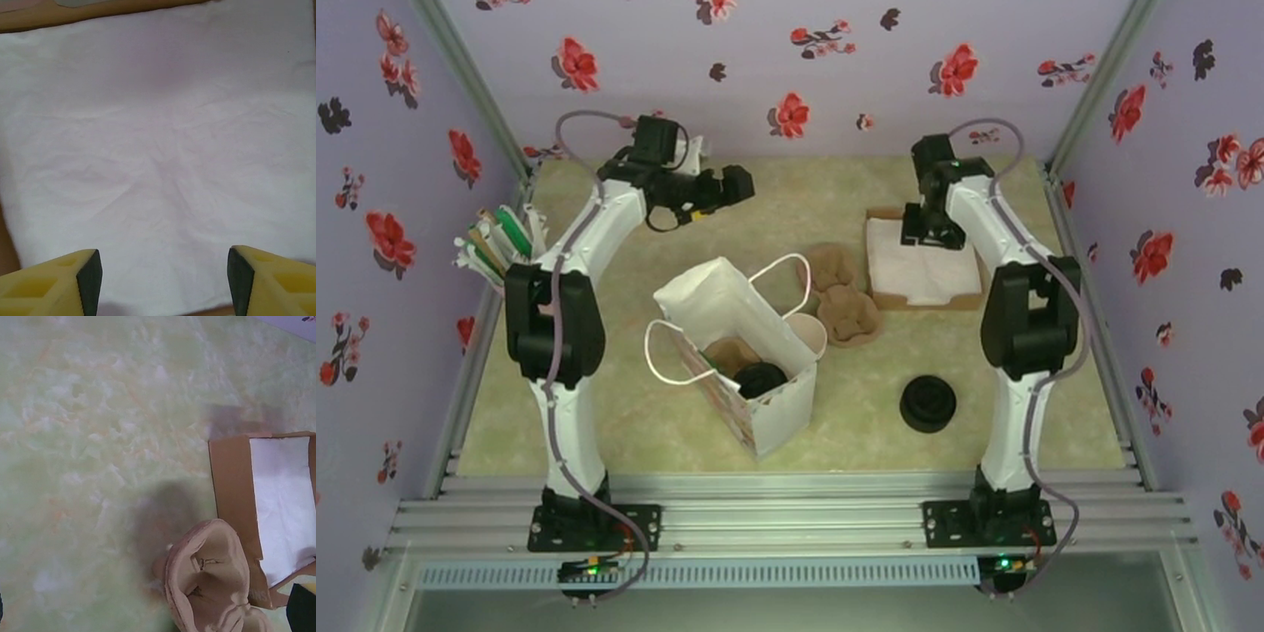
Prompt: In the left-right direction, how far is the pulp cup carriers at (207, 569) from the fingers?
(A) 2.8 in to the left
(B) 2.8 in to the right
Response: (B)

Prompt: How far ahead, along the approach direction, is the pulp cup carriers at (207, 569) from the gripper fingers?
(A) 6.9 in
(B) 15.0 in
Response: (A)

